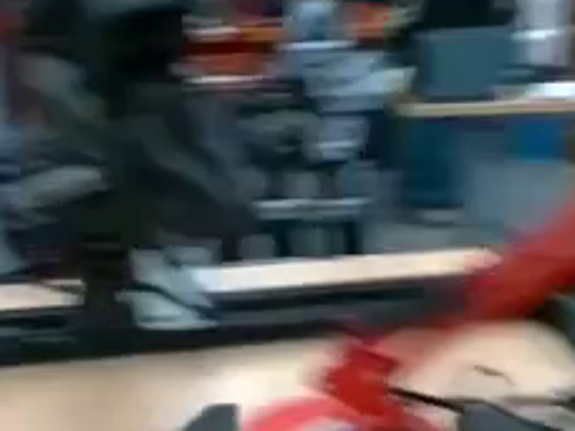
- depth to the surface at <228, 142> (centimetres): 41.4
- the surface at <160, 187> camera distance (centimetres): 38.2
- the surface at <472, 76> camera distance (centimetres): 222.0
